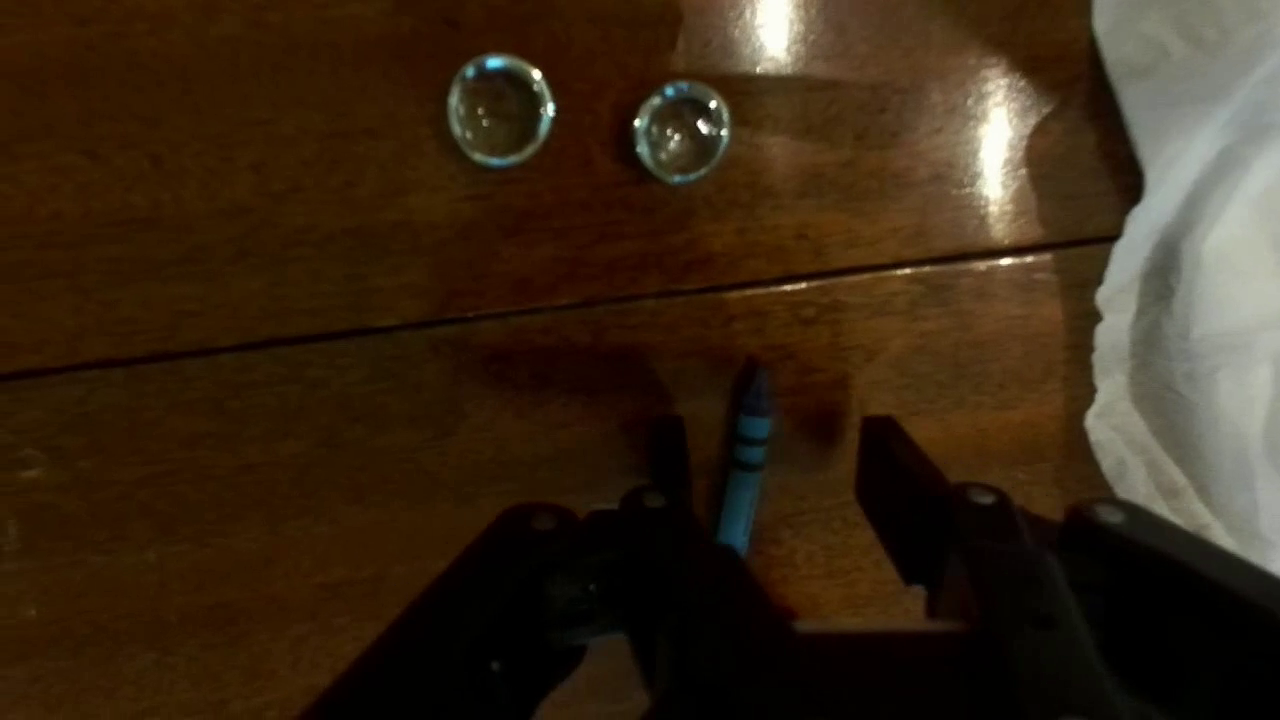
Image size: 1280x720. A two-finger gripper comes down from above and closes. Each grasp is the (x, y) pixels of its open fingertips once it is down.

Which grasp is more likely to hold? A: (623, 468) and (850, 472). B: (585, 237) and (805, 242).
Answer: A

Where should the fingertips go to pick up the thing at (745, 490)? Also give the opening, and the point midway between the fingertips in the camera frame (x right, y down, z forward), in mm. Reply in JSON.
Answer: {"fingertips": [[679, 452], [804, 455]], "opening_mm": 30, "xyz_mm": [22, 20, 167]}

